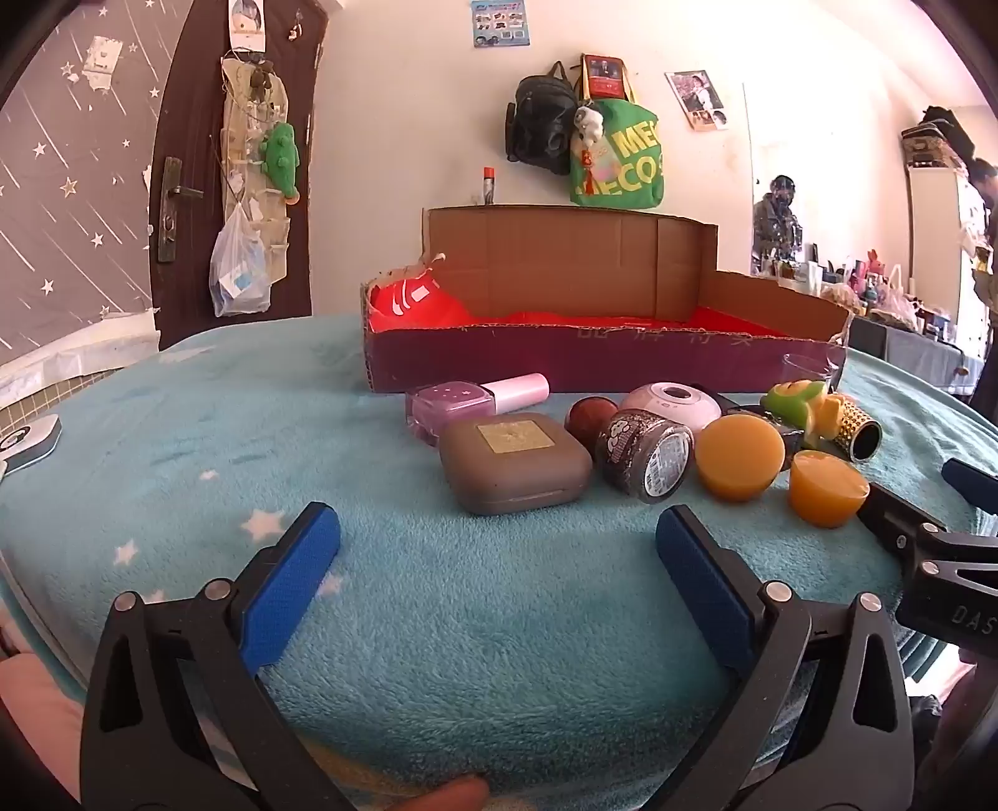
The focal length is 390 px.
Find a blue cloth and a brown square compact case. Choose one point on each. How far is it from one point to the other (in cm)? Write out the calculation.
Blue cloth: at (535, 651), depth ≈ 7.2 cm
Brown square compact case: at (504, 463), depth ≈ 12.1 cm
Offset across the image ≈ 3.6 cm
Depth offset = 12.1 − 7.2 = 4.9 cm
Straight-line distance = √(offset across the image² + depth offset²) = √(3.6² + 4.9²) = 6.1 cm
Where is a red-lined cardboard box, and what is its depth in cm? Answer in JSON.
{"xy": [597, 299], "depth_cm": 45.8}
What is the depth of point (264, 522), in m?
0.109
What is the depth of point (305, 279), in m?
1.318
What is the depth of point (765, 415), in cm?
15.3
